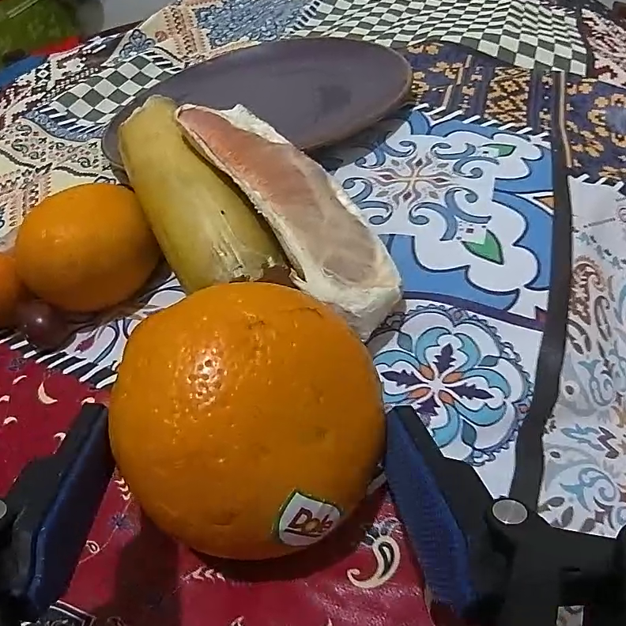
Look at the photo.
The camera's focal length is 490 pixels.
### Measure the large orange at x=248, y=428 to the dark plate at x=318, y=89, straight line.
25.6 cm

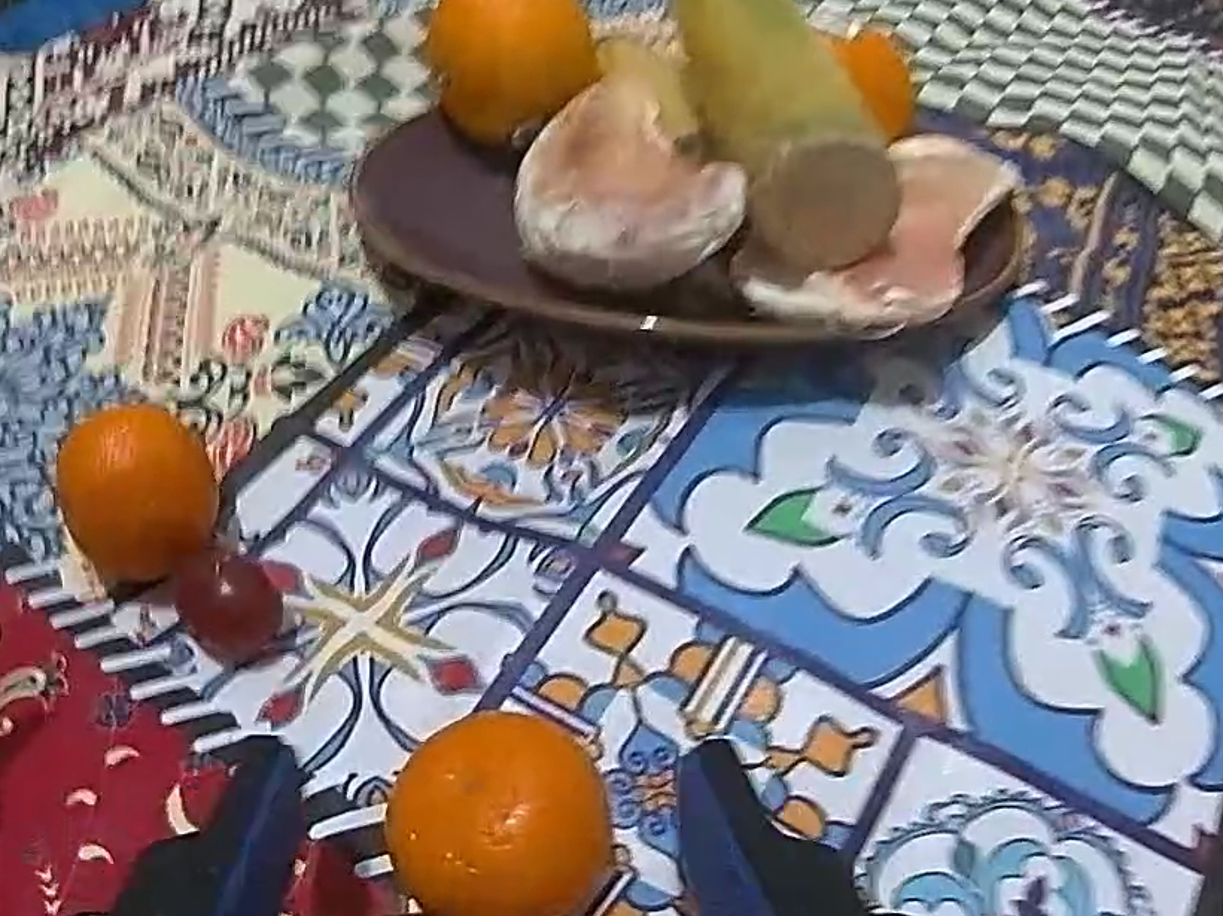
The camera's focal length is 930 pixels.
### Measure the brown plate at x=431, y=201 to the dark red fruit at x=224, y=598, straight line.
14.1 cm

